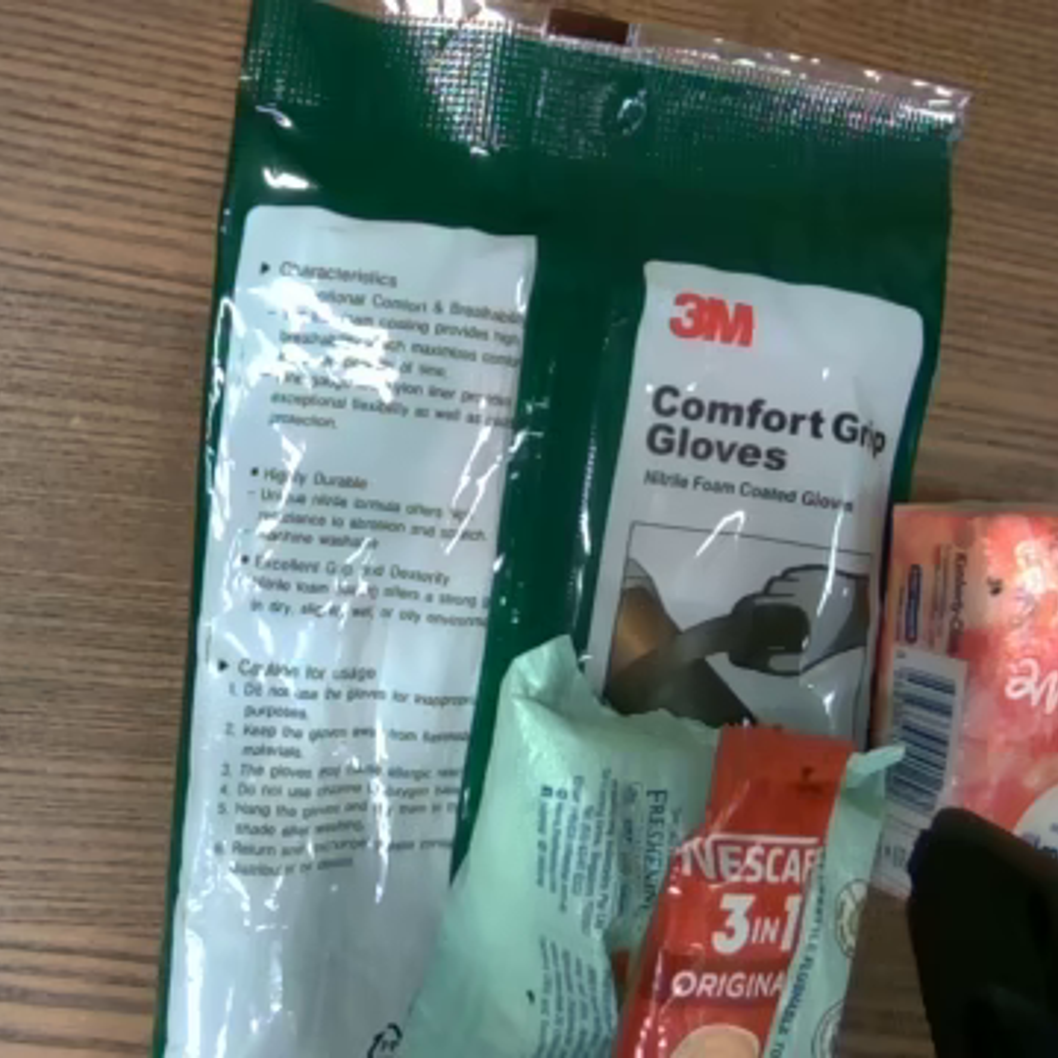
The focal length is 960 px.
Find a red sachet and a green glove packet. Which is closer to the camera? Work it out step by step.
Red sachet: pixel (733, 912), depth ≈ 13.1 cm
Green glove packet: pixel (362, 530), depth ≈ 16.6 cm
Comparison: 13.1 < 16.6
Answer: red sachet
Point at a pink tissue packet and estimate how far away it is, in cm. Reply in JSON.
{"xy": [1038, 692], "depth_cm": 16.6}
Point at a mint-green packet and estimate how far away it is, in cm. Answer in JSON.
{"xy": [556, 853], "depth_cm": 13.9}
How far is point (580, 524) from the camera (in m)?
0.172
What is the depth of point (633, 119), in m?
0.176
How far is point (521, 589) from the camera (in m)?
0.172
